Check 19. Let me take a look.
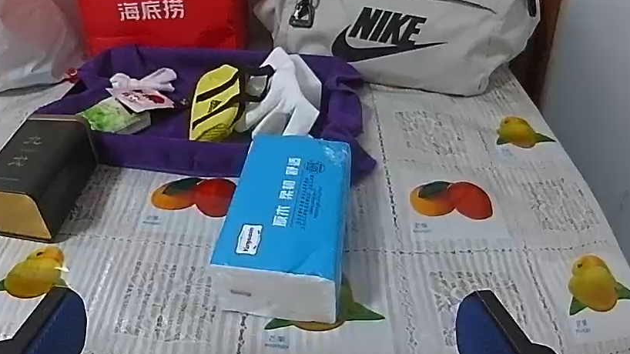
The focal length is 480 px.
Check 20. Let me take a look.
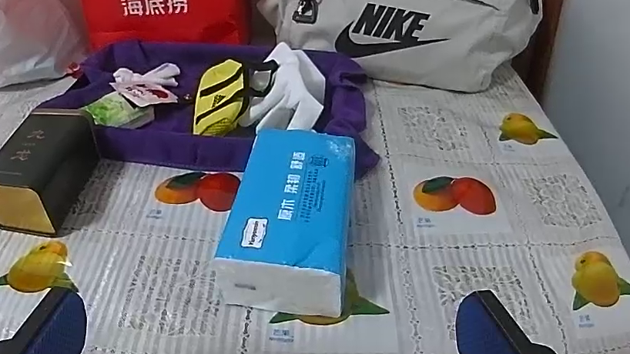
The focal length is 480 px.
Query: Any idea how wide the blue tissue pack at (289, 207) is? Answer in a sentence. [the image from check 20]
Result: The true width of the blue tissue pack at (289, 207) is 8.9 centimeters.
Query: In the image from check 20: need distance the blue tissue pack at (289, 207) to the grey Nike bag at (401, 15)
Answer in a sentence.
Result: A string stretched from the blue tissue pack at (289, 207) to the grey Nike bag at (401, 15) would measure 33.9 centimeters.
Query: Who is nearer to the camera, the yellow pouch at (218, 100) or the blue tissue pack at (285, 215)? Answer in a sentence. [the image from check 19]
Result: Looking at the yellow pouch at (218, 100) and the blue tissue pack at (285, 215), what sits nearer the lens is the blue tissue pack.
